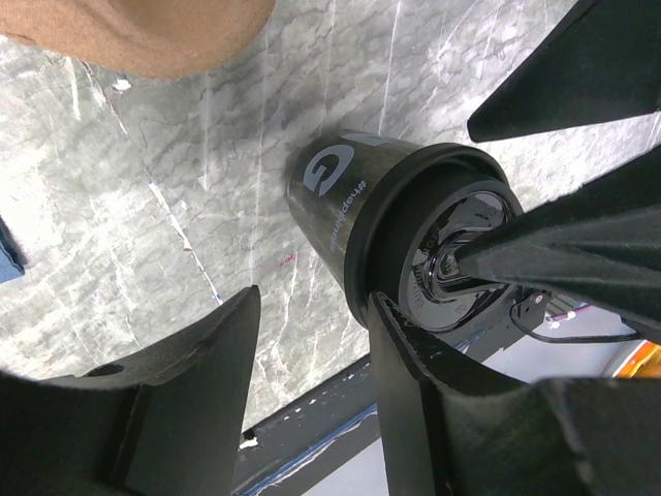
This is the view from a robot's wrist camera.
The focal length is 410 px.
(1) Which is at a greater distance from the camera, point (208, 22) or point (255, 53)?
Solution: point (255, 53)
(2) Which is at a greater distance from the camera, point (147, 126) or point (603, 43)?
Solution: point (147, 126)
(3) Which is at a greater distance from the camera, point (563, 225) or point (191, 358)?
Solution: point (563, 225)
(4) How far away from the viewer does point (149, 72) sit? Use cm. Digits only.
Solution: 11.7
